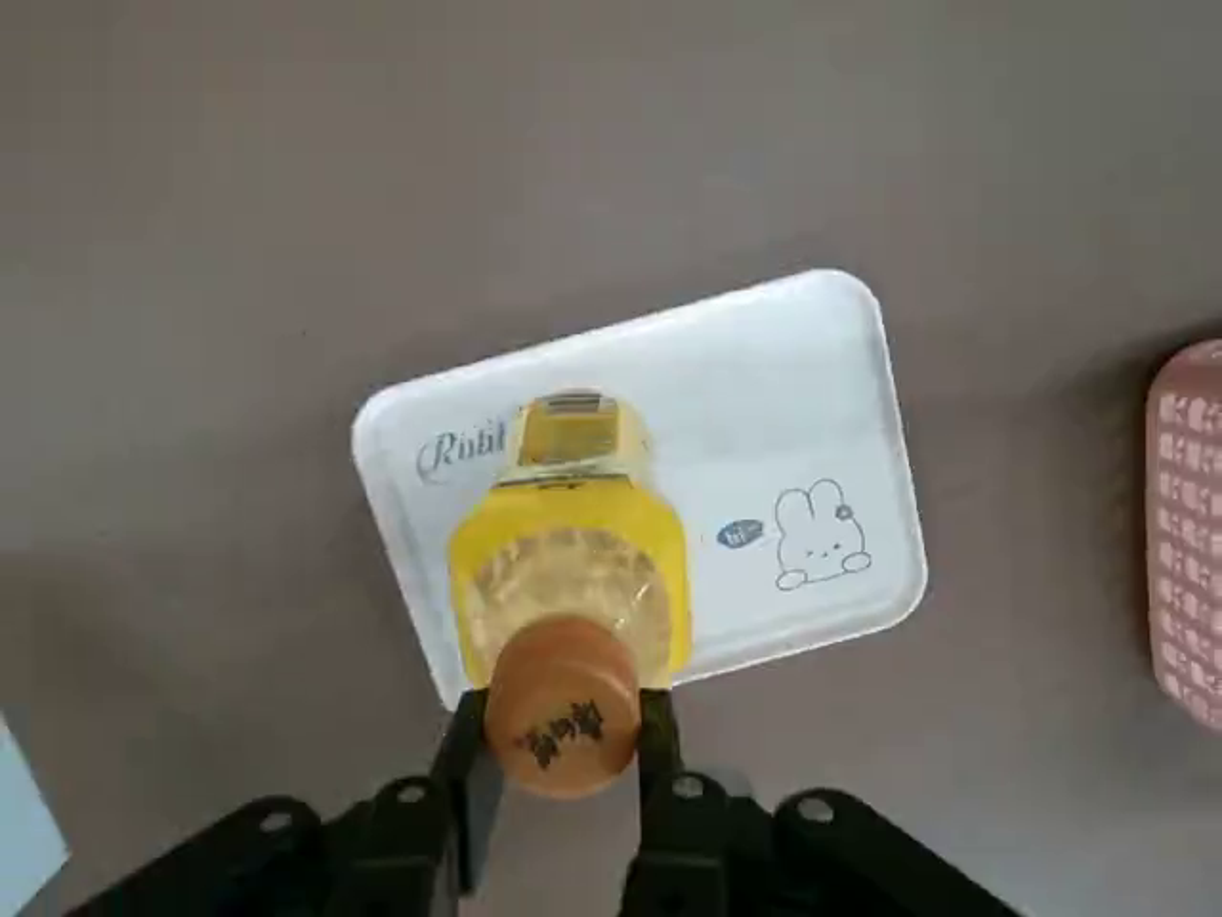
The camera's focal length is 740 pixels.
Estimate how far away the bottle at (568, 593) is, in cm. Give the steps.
Real span ~ 5.6 cm
Edge pixels: (455, 601), (686, 586)
Span in the image = sqrt((686 - 455)**2 + (601 - 586)**2) = 231 px
Depth = focal length * real span / span in the image = 740 * 5.6 / 231 = 17.9 cm
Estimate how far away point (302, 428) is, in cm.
42.6
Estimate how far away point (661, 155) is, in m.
0.400
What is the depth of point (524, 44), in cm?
38.6
